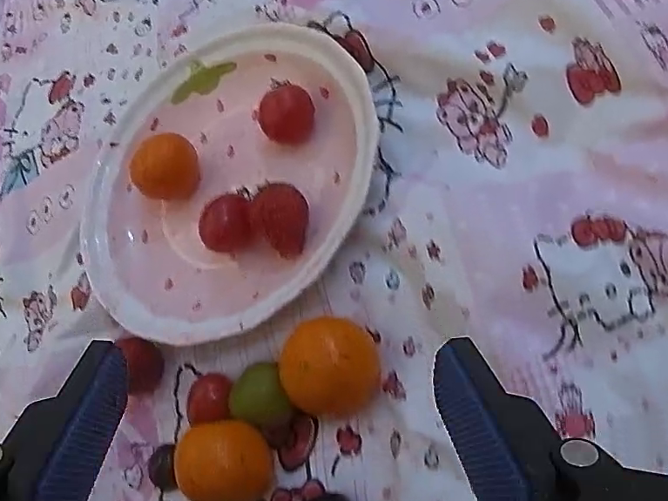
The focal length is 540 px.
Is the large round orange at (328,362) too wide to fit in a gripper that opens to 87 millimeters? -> no
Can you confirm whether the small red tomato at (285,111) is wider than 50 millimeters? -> no
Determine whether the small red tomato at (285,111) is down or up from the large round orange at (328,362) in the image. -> up
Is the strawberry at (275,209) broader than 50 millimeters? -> no
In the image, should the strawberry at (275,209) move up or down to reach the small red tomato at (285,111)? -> up
